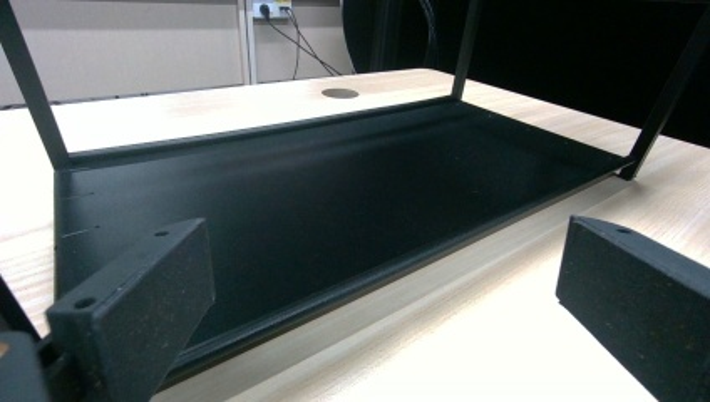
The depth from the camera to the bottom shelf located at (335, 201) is 8.3in.
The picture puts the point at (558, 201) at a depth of 9.4in.
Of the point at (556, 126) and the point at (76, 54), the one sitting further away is the point at (76, 54).
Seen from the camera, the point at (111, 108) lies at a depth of 12.9in.
